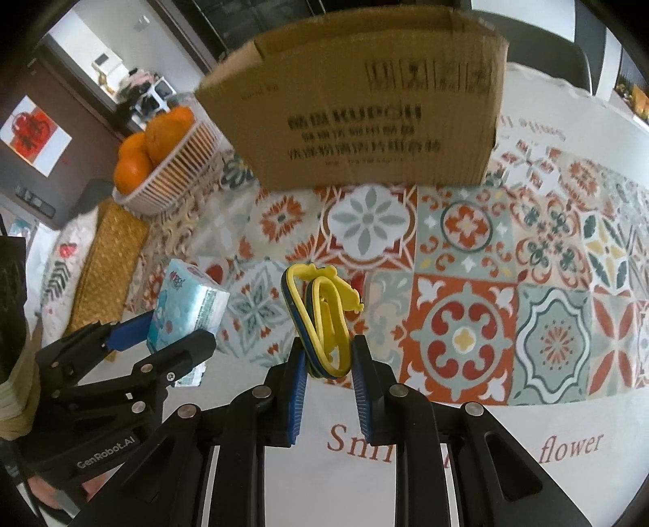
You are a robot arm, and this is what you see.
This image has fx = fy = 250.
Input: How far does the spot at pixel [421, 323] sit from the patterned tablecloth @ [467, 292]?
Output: 4.5 cm.
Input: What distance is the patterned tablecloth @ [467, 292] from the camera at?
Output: 17.7 cm.
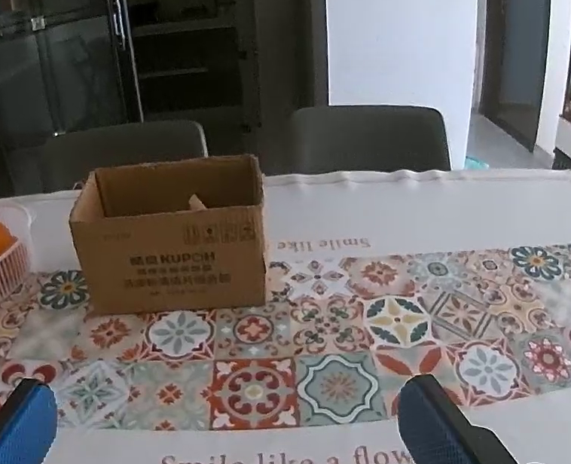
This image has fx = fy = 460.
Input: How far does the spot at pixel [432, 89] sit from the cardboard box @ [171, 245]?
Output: 147.3 cm.
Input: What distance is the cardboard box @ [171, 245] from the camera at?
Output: 53.2 cm.
